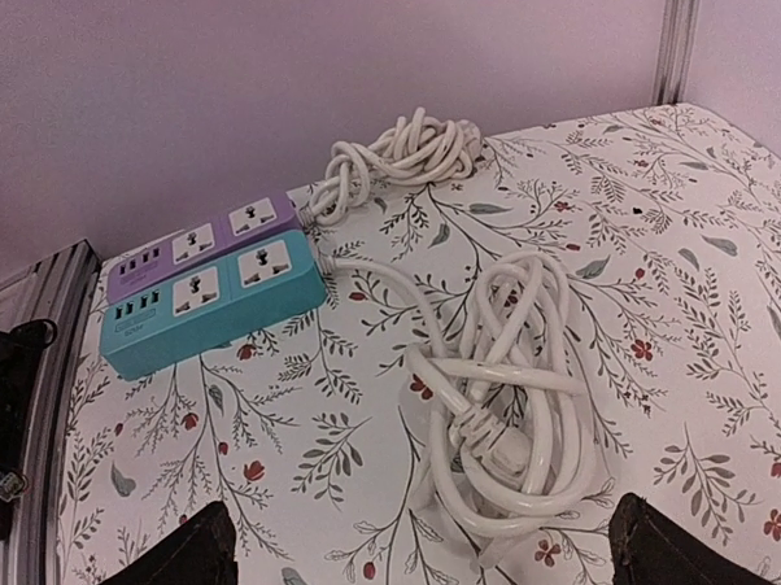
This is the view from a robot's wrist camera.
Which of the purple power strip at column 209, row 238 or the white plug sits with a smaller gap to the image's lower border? the white plug
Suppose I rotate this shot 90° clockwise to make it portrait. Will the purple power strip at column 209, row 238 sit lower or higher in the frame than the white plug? higher
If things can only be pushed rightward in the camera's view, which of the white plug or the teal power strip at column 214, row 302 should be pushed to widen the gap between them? the white plug
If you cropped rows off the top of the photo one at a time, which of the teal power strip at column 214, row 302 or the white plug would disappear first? the teal power strip
